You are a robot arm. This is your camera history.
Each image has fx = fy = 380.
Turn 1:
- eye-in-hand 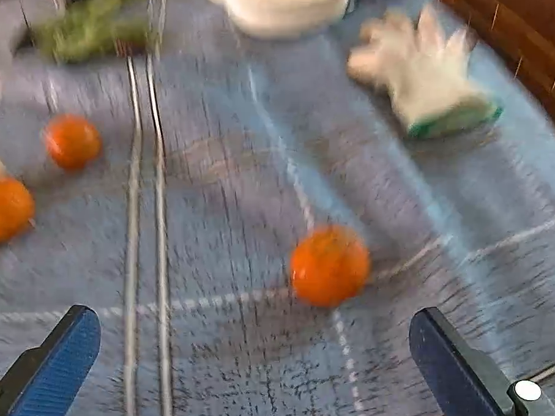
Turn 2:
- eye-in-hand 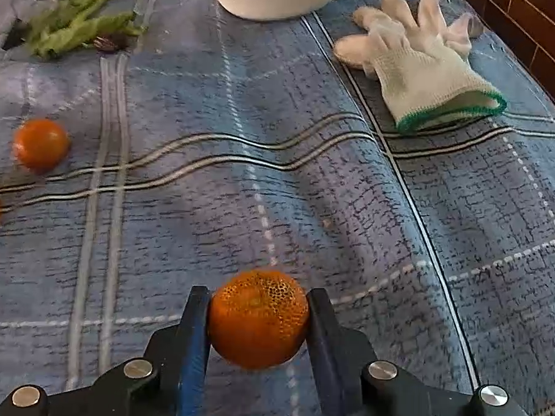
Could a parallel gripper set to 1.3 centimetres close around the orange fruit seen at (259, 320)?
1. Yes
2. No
2
